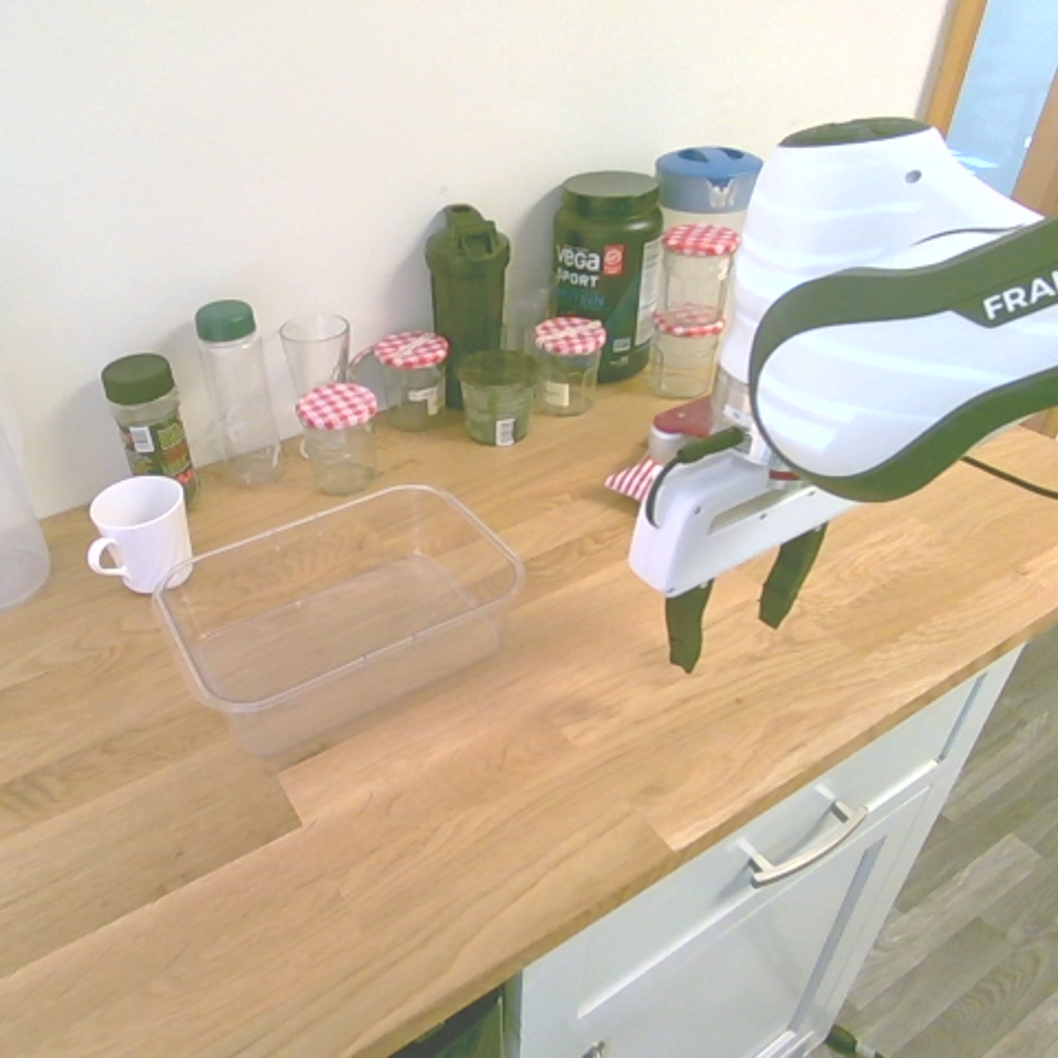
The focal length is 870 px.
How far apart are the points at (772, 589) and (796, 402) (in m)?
0.30
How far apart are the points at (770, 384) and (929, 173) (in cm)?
13.3
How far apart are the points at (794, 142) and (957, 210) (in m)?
0.08
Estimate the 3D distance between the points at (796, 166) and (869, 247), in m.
0.05
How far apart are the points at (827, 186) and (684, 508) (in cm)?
17.6
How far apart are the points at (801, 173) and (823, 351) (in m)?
0.13
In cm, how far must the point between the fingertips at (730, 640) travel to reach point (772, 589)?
4.8
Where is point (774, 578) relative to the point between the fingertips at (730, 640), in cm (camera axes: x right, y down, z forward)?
3.0, -4.5, -0.4
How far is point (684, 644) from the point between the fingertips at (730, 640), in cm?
5.7
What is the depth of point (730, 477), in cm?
50.2
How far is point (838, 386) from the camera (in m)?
0.35
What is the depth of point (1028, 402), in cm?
31.1
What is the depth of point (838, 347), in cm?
34.7
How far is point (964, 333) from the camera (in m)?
0.32
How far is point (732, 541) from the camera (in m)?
0.53
